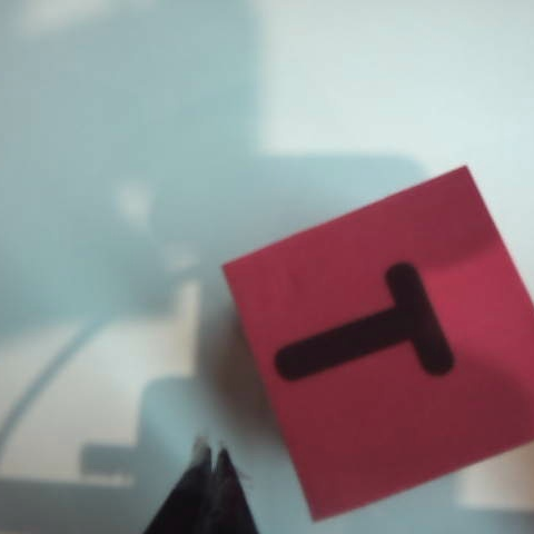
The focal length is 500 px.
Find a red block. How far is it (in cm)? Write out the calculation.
Position in the image: (407, 361)
Edges: (268, 391), (526, 293)
Apparent size = √((526 - 268)² + (391 - 293)²) = 276 px
Physical size ≈ 4.9 cm
Distance = focal length · physical size / apparent size = 500 · 4.9 / 276 = 8.9 cm
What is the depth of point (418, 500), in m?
0.13
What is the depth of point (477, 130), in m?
0.15
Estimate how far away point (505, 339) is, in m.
0.09
